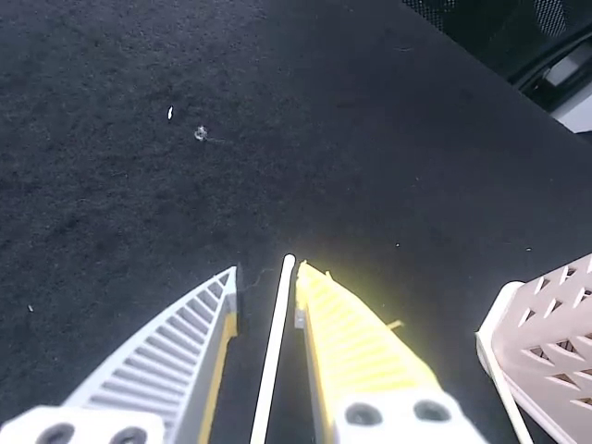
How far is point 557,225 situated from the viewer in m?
0.304

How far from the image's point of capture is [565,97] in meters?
0.685

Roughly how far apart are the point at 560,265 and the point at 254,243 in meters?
0.215

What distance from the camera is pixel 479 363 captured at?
22.7 cm

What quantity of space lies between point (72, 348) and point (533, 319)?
21.3 cm

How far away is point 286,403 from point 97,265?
102 millimetres

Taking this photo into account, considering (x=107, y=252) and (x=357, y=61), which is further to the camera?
(x=357, y=61)

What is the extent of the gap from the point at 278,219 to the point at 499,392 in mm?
148

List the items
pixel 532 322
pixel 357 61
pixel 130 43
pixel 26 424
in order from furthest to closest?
pixel 357 61, pixel 130 43, pixel 532 322, pixel 26 424

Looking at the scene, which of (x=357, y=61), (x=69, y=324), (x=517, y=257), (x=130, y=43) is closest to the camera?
(x=69, y=324)

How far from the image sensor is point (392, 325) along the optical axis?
0.220 meters

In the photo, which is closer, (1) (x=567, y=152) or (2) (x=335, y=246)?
(2) (x=335, y=246)

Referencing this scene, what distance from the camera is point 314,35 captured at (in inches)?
12.20

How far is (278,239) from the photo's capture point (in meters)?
0.220

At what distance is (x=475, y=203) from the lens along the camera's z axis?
0.286 meters

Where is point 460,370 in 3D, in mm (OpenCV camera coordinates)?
(92, 81, 221)

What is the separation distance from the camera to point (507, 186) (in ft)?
1.004

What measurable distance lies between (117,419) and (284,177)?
0.175 metres

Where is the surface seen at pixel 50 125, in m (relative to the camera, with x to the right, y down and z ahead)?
(-0.113, -0.044, 0.204)

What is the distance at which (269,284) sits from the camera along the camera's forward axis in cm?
20.7

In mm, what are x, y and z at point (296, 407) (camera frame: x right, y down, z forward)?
(5, 84, 184)

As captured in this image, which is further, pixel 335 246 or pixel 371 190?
pixel 371 190

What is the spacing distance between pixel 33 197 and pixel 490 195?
0.277m
